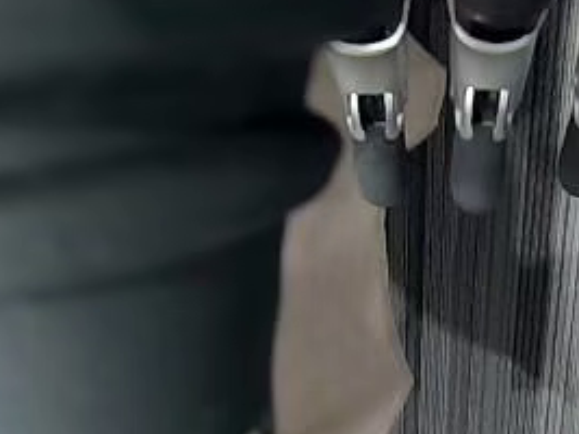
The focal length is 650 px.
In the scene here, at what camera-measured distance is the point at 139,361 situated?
64mm

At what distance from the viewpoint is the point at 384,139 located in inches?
6.21

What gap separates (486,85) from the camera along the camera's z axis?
148 millimetres

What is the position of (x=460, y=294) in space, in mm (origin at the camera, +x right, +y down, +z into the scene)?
(178, 78, 671)

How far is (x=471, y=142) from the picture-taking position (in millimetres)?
166

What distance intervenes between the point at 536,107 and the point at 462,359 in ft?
0.876

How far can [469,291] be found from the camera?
0.667 metres

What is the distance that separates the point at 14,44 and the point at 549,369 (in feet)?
2.188

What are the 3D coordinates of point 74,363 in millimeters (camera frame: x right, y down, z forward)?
(-19, 13, 62)

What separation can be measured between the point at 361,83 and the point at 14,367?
98 mm

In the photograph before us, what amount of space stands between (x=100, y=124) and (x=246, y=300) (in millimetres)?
21

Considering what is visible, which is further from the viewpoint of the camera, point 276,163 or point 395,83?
point 395,83

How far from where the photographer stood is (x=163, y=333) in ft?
0.209

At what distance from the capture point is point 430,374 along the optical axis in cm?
69.7

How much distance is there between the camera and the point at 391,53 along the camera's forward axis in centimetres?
13.5

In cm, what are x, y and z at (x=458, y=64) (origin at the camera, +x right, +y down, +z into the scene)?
(3.7, -3.3, 14.6)

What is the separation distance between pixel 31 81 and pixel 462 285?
65.2 cm

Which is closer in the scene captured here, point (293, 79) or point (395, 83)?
point (293, 79)

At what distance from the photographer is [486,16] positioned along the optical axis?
0.126 metres

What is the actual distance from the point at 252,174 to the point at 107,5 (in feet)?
0.053
